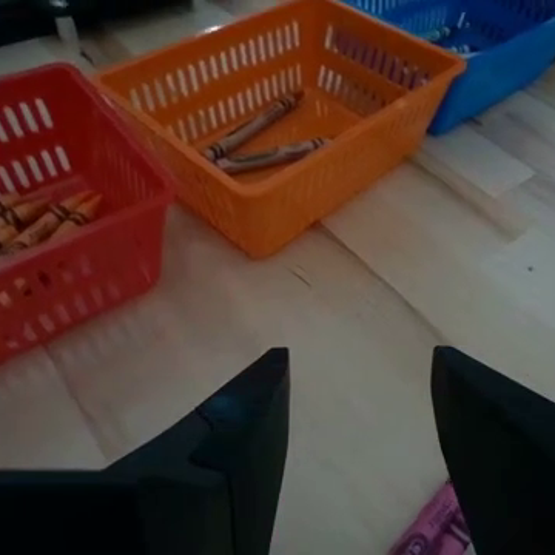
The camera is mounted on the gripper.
Would nudging the camera leftward bring the blue plastic basket at (517, 47) closer to the middle of the view?
=> No.
If the image were rotated a full 360 degrees, which side would the orange tray at (373, 76) be on, right or left?
=> Right.
Suppose someone pokes the blue plastic basket at (517, 47) so it slides right in the picture; does it go toward the centre or away from the centre of the frame?
=> Away from the centre.
